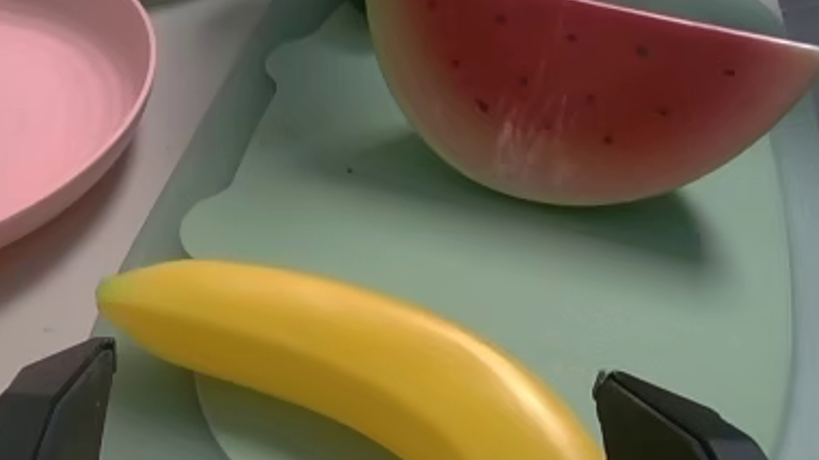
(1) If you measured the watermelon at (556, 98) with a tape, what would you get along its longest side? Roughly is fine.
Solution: 11 cm end to end.
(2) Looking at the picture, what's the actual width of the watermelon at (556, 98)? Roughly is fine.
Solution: It's about 6 cm across.
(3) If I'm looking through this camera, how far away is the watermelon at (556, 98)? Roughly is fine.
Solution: 24 cm.
